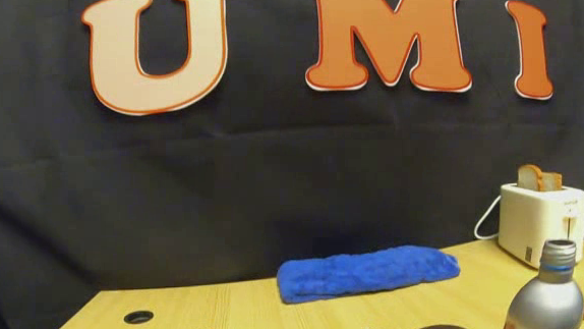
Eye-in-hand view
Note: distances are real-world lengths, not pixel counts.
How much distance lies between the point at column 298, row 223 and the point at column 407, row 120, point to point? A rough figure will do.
30 centimeters.

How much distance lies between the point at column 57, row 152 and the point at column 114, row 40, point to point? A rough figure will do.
27 centimeters.

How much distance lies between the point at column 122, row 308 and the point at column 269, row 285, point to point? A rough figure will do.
29 centimeters.

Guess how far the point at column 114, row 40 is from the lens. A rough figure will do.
52 centimeters.

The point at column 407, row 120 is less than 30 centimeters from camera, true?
Nope.

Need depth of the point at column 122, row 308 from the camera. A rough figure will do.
48 centimeters.

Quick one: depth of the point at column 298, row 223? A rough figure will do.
59 centimeters.

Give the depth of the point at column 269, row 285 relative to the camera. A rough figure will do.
57 centimeters.

